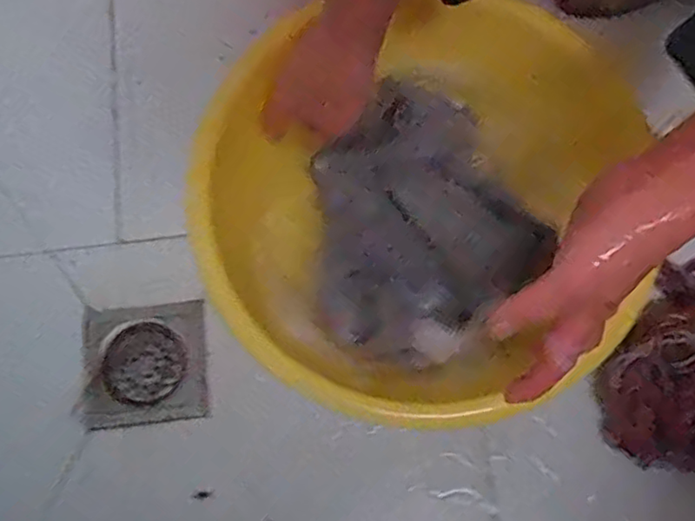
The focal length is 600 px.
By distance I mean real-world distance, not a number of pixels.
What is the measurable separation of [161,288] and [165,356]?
2.37 inches

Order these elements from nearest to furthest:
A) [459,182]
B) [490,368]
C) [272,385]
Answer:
[490,368] < [459,182] < [272,385]

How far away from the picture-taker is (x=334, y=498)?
494 millimetres

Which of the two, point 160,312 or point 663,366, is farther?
point 160,312

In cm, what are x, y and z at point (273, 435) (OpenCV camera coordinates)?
(-6.3, 14.9, 50.8)

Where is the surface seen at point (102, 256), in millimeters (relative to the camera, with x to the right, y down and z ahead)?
(-218, -3, 529)

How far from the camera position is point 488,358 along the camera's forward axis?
1.405ft

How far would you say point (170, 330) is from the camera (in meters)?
0.52

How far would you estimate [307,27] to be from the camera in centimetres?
46.0

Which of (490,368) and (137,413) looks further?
(137,413)

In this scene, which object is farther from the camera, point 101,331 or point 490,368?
point 101,331

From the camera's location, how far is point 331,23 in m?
0.46

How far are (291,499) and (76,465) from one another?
18.2cm

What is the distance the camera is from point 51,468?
49.4 centimetres

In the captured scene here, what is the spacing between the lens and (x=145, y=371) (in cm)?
52.3

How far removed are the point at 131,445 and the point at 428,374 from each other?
262 mm

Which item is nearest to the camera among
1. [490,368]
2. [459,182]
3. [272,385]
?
[490,368]

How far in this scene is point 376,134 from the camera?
482mm

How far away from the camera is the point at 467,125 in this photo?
0.48 meters

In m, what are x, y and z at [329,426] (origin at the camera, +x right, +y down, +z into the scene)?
(-0.015, 0.142, 0.510)

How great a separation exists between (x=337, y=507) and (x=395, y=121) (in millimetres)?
320

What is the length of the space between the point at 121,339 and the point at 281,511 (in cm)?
20.2

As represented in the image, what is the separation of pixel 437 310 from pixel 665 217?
0.20 m
